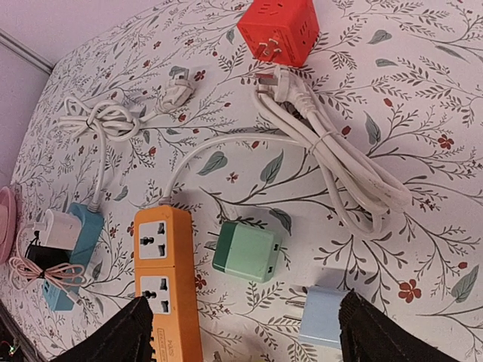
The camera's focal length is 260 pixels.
> If you traced a finger across the picture starting from its left side, would it hit the green adapter after the socket? Return JSON.
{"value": "yes"}
> Ignoring the half of the frame that the orange power strip is in, which half remains to look at, right or left? Return JSON.
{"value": "right"}
> If we cropped this photo down to only its left half, would the white plug still be in it? Return JSON.
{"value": "yes"}
> If some code reports x(the green adapter) > x(the orange power strip) for this photo, which way across the image, right or left, does its x-axis run? Return JSON.
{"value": "right"}
